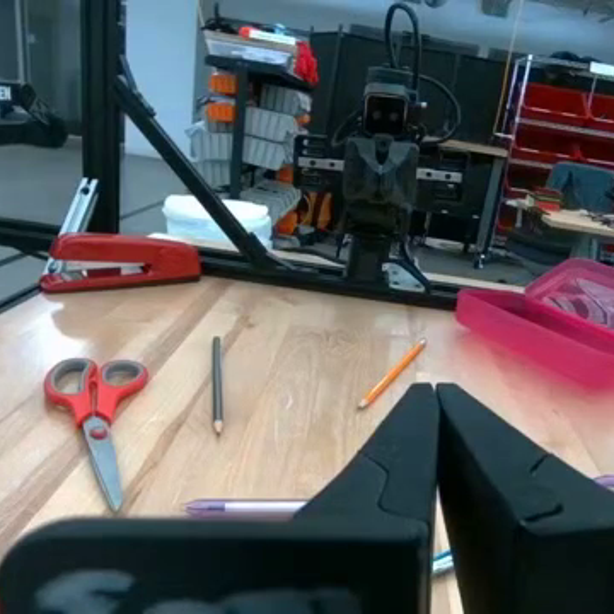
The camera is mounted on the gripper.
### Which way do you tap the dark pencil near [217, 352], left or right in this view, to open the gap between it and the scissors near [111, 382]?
right

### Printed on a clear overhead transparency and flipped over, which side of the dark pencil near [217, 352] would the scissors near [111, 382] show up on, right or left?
right

